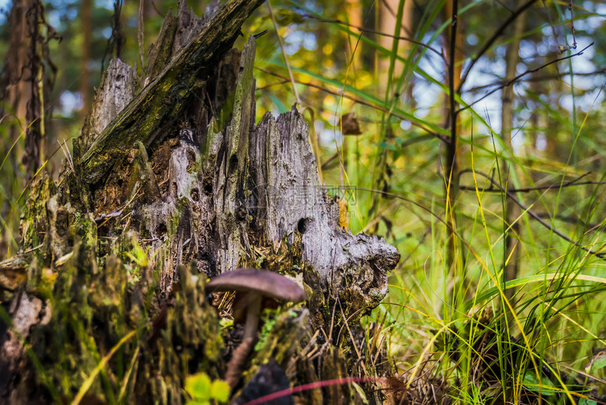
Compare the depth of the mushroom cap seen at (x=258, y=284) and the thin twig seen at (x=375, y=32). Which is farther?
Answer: thin twig
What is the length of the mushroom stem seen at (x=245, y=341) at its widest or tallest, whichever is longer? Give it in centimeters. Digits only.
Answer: 7.9
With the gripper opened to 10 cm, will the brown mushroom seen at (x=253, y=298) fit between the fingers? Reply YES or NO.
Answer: YES.
